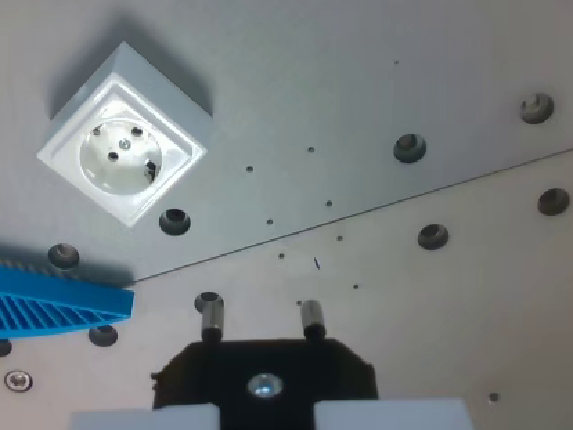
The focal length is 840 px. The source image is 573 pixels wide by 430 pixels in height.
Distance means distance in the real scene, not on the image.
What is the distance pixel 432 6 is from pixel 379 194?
11.0cm

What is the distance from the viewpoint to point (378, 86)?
45.3cm

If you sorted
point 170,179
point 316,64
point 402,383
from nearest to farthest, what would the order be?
point 170,179, point 316,64, point 402,383

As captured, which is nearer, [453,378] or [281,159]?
[281,159]

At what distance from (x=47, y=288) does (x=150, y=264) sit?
6.0 cm

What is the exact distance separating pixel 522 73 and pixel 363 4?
0.313ft

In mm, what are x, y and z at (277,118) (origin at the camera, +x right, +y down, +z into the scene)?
(-5, -52, 457)

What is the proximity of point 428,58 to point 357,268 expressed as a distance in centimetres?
13.4

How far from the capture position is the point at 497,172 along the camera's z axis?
485 millimetres

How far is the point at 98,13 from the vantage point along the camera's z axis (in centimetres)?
42.0

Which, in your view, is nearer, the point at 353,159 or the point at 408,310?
the point at 353,159

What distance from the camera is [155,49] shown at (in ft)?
1.42

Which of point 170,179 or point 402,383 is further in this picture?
point 402,383

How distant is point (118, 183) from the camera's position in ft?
1.38

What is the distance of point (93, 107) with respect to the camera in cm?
39.6

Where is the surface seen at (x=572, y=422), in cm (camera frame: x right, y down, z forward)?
(19.2, 14.0, 58.5)

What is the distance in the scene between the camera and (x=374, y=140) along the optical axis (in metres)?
0.47

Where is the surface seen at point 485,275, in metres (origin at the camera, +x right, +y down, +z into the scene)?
(0.120, 0.037, 0.520)

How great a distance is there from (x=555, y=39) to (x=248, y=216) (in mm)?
190

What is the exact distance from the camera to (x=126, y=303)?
1.598 ft

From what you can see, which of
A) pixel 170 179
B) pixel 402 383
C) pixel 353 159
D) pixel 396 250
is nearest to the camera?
pixel 170 179

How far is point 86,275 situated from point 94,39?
0.483 feet

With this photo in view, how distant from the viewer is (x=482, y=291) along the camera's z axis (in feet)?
1.72
